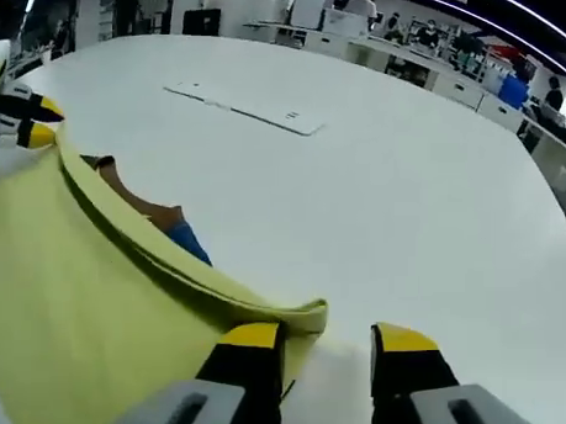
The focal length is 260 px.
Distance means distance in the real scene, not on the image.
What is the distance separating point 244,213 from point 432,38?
5662 millimetres

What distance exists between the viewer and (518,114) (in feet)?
4.200

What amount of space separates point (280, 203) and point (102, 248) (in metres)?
0.139

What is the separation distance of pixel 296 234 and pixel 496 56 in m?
5.609

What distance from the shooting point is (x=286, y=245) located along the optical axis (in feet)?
0.580

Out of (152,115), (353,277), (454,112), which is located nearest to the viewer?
(353,277)

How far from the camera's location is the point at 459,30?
3.374m

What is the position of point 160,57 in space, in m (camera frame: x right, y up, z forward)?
(-0.347, 0.405, 0.557)

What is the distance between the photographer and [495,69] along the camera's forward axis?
1.451m

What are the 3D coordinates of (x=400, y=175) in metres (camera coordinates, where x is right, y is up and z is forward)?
(0.122, 0.038, 0.251)

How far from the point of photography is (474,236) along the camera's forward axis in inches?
7.73

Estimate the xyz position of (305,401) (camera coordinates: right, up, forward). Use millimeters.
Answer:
(7, -95, 105)

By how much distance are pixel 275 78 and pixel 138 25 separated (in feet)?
17.568

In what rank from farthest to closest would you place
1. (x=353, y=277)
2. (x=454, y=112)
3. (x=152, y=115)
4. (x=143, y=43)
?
1. (x=143, y=43)
2. (x=454, y=112)
3. (x=152, y=115)
4. (x=353, y=277)

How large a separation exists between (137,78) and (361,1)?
3.586 m

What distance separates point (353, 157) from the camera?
0.267 meters

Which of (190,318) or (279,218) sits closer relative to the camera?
(190,318)

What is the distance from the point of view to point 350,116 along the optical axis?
0.347 m

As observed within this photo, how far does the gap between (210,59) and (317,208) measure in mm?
526

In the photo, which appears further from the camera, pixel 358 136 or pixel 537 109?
pixel 537 109

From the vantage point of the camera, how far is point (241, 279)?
15.6 centimetres

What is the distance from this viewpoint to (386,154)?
280 millimetres

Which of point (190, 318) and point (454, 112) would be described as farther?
point (454, 112)
